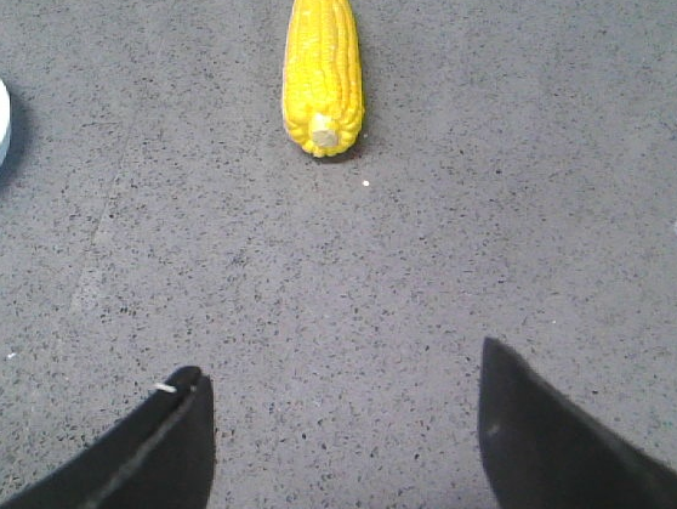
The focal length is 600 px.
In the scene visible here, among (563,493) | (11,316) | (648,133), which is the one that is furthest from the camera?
(648,133)

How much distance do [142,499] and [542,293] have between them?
0.275 metres

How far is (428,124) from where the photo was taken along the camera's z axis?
39.5 cm

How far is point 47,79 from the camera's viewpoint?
1.379 feet

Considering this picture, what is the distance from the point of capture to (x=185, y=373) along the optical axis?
109mm

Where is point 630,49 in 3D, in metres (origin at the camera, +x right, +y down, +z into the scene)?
(0.214, -0.151, 0.440)

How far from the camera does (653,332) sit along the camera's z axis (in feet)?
1.005

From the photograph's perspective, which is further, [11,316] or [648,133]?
[648,133]

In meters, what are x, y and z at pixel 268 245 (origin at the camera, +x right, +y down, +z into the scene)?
(-0.040, -0.005, 0.338)

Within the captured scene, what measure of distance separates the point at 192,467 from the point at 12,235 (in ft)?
0.960

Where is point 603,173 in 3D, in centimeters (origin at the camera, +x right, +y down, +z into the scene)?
(16.3, -5.0, 36.9)

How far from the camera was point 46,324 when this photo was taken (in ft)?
1.013

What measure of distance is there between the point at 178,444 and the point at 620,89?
0.414 meters

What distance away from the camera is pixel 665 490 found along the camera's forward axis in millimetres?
71

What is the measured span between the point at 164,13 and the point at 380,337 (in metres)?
0.323

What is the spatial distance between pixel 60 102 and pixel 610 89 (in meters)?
0.377

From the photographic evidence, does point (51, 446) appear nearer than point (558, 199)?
Yes

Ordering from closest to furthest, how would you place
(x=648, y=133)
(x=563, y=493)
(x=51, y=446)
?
(x=563, y=493) → (x=51, y=446) → (x=648, y=133)

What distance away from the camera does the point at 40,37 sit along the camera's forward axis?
1.471ft

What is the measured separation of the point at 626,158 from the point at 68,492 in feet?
1.249

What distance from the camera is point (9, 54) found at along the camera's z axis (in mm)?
436

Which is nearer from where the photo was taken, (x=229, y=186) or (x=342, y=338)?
(x=342, y=338)

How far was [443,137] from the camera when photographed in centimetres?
38.8
